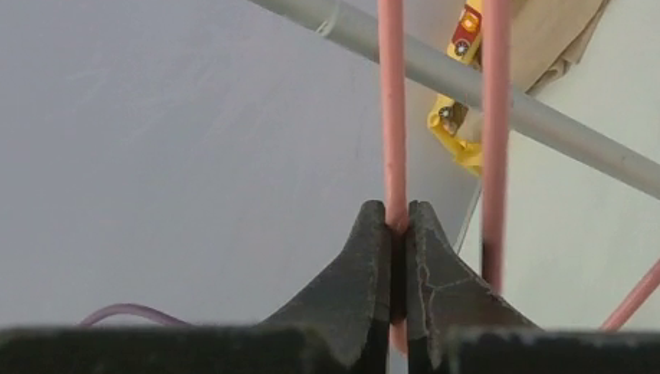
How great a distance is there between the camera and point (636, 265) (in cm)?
53.8

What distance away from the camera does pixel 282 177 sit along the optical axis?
76.6 centimetres

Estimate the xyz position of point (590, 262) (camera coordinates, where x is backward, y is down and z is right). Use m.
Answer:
(-0.586, 0.074, 0.254)

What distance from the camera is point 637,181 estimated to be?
16.59 inches

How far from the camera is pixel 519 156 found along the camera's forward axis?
2.371 ft

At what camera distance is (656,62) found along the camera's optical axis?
57.5cm

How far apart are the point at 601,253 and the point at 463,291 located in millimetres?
547

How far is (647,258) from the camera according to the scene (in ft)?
1.735

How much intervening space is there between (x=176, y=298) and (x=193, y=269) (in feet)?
0.123

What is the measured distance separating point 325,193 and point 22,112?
340 millimetres

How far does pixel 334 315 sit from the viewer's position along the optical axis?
3.23 inches

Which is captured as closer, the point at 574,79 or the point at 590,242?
the point at 590,242

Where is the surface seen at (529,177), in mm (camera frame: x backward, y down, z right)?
(-698, -11, 231)

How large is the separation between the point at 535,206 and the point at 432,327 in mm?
638

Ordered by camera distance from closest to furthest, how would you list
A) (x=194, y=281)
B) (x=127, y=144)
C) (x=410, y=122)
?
(x=127, y=144) → (x=194, y=281) → (x=410, y=122)

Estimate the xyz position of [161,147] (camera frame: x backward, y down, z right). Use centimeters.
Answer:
(-70.9, -4.5, -18.2)

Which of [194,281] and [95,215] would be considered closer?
[95,215]

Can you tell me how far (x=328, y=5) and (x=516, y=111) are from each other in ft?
0.440

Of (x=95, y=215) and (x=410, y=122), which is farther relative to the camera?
(x=410, y=122)

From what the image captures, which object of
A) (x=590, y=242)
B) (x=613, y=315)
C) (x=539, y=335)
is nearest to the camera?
(x=539, y=335)

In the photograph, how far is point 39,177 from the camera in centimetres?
67.3

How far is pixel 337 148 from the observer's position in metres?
0.783

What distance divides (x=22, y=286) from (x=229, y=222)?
217 mm
